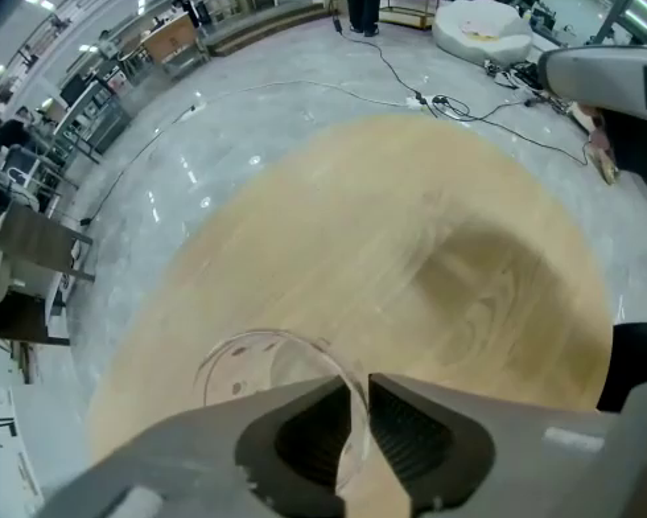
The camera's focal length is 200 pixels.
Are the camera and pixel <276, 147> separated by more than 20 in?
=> yes
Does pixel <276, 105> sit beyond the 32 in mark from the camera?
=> yes
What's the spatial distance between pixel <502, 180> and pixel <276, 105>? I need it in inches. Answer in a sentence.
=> They're about 50.7 in apart.
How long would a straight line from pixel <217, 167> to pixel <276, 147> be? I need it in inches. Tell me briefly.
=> 12.7 in or so.
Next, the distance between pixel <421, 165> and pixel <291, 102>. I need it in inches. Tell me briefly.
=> approx 47.0 in
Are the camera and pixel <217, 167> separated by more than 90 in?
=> no
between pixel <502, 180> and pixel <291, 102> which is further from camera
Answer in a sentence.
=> Pixel <291, 102> is deeper.
